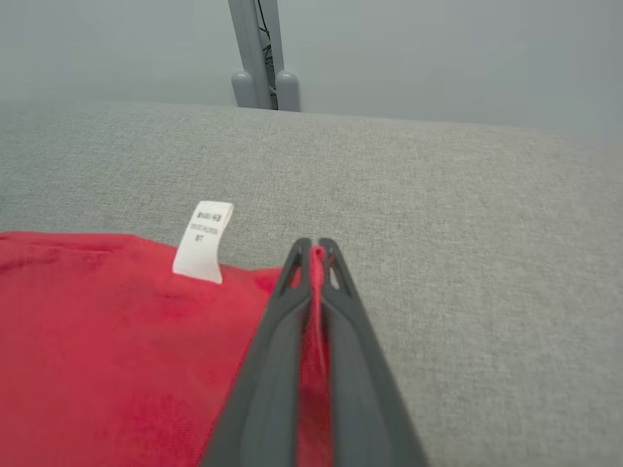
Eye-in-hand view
Input: What's the camera depth reading for pixel [177, 139], in centimeters?
Output: Around 26.0 centimeters.
Input: Could you work out the distance between pixel [424, 74] and pixel [620, 294], in centimeters?
Output: Around 44.6 centimeters.
Input: How far would I have to move to get from pixel [398, 209] to pixel [515, 258] in a straight line, in centimeters?
Output: Around 7.4 centimeters.
